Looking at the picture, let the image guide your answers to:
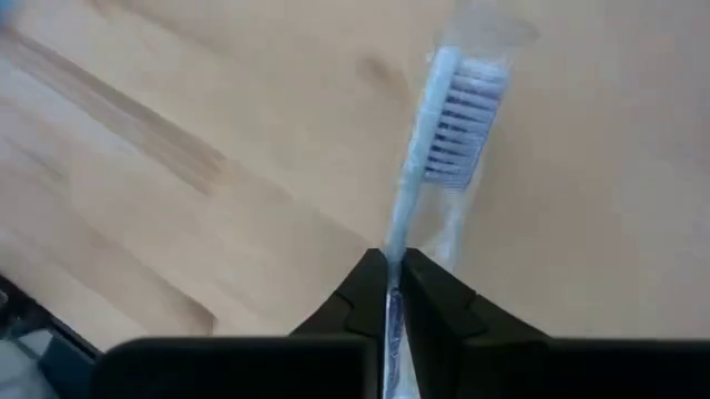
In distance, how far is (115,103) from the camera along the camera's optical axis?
0.208 m

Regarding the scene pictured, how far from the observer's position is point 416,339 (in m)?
0.083

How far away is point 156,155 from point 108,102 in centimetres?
4.4

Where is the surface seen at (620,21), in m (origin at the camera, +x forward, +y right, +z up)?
(0.134, 0.100, 0.068)

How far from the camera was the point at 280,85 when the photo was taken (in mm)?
178

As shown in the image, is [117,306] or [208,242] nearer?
[208,242]

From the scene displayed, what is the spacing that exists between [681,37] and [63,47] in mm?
304

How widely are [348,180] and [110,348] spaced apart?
0.233 metres

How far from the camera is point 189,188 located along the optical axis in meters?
0.208

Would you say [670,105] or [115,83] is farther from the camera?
[115,83]

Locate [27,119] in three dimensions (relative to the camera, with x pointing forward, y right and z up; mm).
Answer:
(231, -214, 53)

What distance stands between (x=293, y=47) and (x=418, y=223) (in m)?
0.104

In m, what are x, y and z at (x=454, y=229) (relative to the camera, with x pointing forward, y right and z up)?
(0.169, 0.046, -0.014)

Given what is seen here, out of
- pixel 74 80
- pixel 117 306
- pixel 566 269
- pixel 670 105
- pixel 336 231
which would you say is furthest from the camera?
pixel 117 306

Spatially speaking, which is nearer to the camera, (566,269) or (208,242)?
(566,269)

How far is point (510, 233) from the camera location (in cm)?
16.3

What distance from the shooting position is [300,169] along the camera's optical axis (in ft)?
0.609

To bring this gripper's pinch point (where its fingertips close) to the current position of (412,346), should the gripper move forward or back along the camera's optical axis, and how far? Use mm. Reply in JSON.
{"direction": "back", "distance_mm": 20}

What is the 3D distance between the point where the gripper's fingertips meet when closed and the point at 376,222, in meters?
0.072

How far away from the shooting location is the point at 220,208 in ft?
0.675

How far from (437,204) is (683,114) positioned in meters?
0.099

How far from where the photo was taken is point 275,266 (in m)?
0.205

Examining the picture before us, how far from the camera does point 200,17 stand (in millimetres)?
181

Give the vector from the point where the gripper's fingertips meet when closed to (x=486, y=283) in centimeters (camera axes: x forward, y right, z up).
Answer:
(6.2, 5.2, -2.1)

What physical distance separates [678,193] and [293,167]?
16.8 centimetres

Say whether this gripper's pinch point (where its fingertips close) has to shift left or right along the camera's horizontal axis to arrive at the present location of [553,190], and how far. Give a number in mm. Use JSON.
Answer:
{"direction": "right", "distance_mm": 74}

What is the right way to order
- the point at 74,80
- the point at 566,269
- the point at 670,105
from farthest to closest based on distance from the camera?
the point at 74,80 → the point at 566,269 → the point at 670,105
